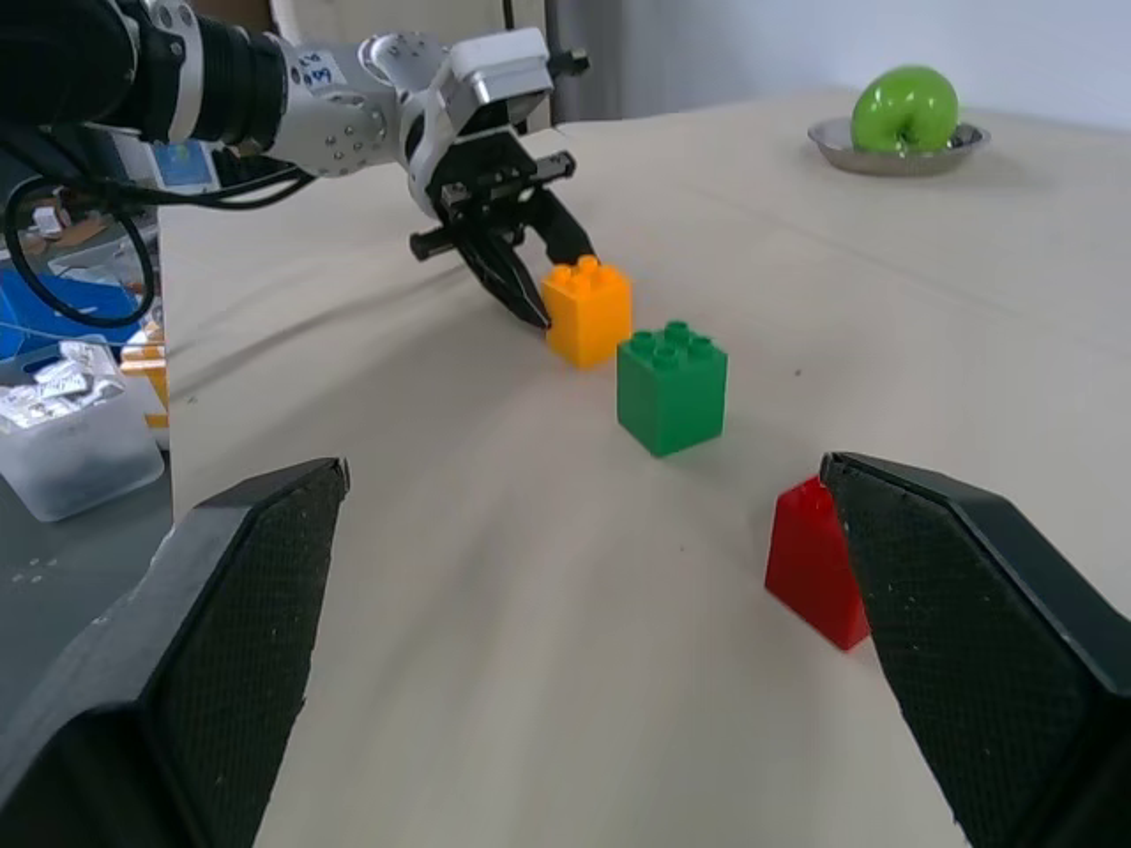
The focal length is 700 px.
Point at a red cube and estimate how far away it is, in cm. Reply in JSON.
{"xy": [810, 578], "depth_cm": 19.7}
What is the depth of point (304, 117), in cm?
35.3
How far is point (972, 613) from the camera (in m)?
0.070
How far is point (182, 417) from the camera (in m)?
0.318
